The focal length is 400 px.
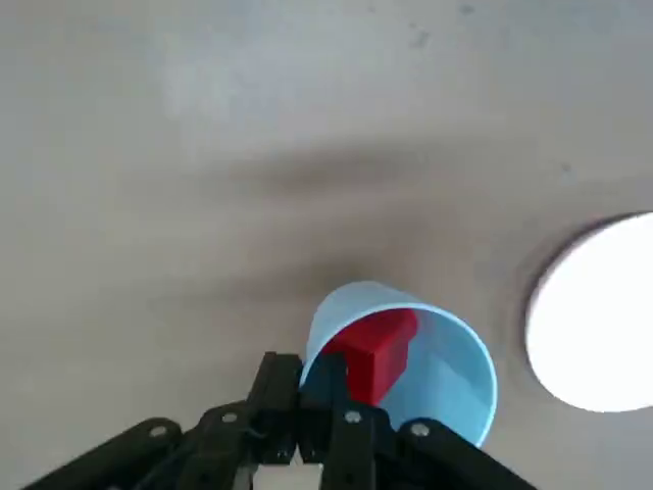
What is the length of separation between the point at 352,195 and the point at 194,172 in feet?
0.381

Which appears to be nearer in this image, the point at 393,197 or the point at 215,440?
the point at 215,440

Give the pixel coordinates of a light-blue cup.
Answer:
(430, 347)

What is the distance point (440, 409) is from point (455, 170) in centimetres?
18.5

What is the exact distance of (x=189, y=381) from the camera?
0.342m

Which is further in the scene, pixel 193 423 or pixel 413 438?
pixel 193 423

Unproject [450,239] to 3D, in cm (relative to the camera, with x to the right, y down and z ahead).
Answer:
(9.5, -0.8, 30.9)

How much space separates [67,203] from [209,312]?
132mm

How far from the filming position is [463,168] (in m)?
0.292

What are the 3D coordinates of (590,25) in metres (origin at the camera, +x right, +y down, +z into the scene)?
(0.175, -0.151, 0.263)

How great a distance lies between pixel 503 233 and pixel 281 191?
6.94 inches

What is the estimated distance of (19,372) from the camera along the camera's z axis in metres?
0.332

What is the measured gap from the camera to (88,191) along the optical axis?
0.936ft

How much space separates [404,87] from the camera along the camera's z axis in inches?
10.68

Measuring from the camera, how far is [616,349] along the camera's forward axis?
1.113 feet

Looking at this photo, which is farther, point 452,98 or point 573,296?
point 573,296

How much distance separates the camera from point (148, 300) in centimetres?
31.6

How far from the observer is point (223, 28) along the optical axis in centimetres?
25.5
